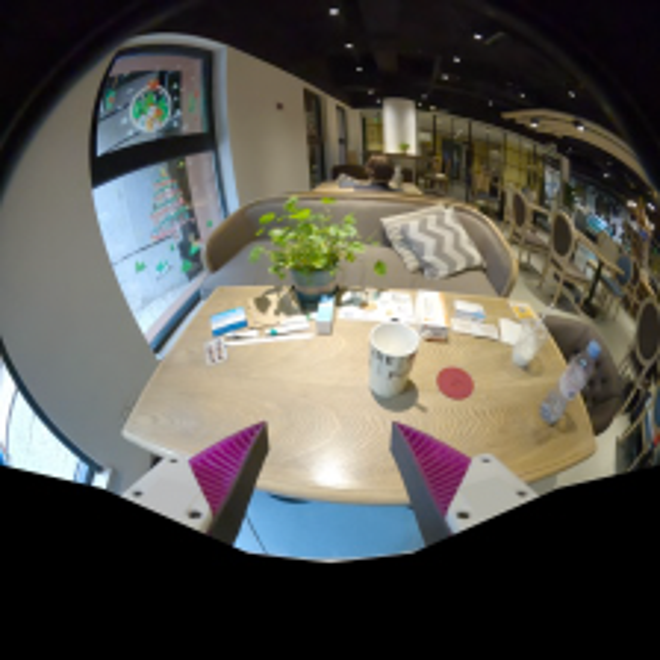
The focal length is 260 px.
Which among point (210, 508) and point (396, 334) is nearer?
point (210, 508)

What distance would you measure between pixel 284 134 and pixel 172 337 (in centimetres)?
242.4

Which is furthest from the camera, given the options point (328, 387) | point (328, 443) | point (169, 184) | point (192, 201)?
point (192, 201)

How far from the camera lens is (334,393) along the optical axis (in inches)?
20.41

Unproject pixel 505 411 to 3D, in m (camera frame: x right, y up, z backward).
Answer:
(0.376, -0.179, -0.442)

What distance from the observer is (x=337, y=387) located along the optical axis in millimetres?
530

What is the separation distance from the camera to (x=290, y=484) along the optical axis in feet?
1.218

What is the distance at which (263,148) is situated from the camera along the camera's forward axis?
1885 mm

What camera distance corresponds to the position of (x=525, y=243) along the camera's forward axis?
2.273 m

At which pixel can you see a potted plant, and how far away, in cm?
(319, 248), 63.4 cm

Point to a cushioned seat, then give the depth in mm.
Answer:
(399,278), 1298 mm

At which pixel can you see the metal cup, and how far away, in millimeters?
[393,360], 425 millimeters

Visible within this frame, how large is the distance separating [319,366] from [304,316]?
0.188 meters

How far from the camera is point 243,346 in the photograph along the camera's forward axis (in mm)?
639

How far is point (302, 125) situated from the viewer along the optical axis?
8.499ft

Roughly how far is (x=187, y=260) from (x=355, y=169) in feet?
10.239

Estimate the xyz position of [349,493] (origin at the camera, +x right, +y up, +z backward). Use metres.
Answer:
(0.029, -0.269, -0.357)

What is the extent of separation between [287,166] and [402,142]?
115.57 inches

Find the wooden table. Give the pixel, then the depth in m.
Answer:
[296,437], 0.443 m

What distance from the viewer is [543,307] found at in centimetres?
192.6

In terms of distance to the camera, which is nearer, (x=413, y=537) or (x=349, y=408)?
(x=349, y=408)
